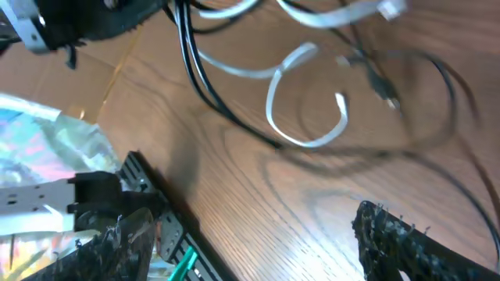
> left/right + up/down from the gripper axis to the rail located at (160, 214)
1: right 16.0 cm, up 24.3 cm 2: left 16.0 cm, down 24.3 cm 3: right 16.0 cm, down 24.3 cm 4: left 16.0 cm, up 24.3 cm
2: left 16.0 cm, down 24.3 cm
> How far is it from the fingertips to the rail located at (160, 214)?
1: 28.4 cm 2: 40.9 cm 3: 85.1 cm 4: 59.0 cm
2: 40.9 cm
